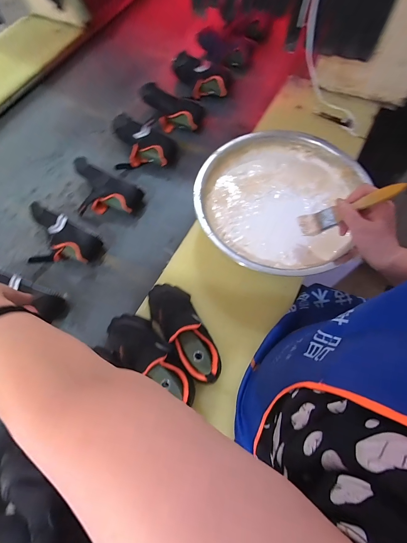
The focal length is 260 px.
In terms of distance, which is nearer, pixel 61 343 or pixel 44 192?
pixel 61 343

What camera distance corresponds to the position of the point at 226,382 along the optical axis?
1.560 ft

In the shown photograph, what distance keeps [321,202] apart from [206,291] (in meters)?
0.299

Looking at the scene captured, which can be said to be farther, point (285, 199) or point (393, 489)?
point (285, 199)

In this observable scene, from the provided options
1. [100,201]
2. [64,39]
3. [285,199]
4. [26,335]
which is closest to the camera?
[26,335]

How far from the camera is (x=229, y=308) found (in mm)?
541

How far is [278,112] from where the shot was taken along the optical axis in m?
0.757

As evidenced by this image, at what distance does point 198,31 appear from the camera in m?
0.871

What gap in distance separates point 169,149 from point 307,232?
47.6cm

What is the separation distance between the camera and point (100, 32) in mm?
963

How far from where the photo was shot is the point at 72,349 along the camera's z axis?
0.861ft

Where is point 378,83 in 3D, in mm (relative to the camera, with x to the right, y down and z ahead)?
(461, -495, 695)

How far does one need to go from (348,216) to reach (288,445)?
337mm

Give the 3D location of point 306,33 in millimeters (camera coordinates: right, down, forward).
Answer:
(263, -607, 673)

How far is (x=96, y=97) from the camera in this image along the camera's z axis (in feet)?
3.342

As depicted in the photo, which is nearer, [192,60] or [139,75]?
[192,60]

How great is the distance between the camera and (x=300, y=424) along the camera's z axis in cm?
22.5

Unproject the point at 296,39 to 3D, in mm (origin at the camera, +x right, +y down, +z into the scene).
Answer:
(243, -607, 688)

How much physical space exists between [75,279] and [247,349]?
43.2cm

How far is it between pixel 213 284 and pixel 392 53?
2.227 ft

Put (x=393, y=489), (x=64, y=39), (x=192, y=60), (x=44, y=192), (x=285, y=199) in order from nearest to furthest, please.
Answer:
1. (x=393, y=489)
2. (x=285, y=199)
3. (x=44, y=192)
4. (x=192, y=60)
5. (x=64, y=39)

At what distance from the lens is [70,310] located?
1.873 ft

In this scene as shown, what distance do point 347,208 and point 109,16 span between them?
105.8cm
